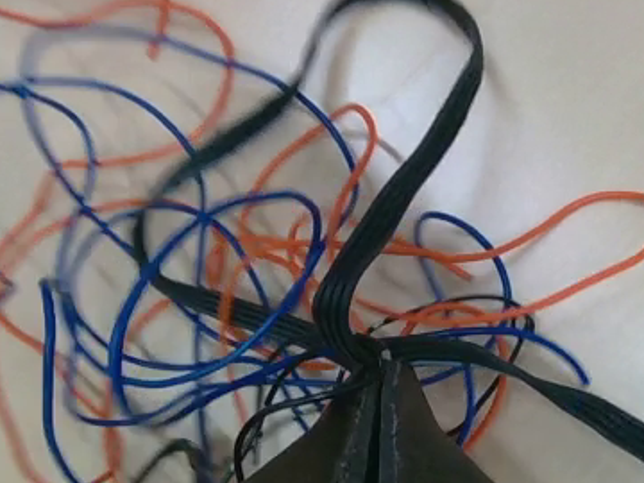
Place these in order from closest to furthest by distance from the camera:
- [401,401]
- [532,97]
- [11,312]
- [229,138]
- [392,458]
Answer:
[392,458], [401,401], [532,97], [229,138], [11,312]

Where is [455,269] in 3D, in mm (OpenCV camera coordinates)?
(37, 8, 193)

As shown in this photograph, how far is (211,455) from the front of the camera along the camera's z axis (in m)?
0.209

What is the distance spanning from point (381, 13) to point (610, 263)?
0.101 metres

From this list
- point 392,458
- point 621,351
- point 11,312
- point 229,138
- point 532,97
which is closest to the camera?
point 392,458

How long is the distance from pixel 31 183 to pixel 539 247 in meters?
0.168

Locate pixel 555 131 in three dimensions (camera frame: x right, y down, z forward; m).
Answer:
(0.065, -0.031, 0.192)

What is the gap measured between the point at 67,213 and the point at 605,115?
0.560 ft

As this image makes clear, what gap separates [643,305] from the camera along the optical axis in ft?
0.576

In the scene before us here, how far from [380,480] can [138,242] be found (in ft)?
0.525

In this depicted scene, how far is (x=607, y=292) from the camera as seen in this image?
179mm

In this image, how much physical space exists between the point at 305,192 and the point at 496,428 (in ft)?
0.289

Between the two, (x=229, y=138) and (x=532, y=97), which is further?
(x=229, y=138)

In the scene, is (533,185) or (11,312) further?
(11,312)

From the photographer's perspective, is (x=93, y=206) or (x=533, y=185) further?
(x=93, y=206)

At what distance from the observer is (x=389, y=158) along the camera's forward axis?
207 mm

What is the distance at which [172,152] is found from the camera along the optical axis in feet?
0.762

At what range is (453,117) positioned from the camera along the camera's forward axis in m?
0.182

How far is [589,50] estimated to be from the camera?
192 millimetres

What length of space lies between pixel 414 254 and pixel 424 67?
0.056 metres

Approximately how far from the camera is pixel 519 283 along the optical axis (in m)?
0.188

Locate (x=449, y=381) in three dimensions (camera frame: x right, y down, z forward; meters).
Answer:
(0.034, 0.038, 0.185)

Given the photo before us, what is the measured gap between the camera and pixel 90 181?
0.241 metres
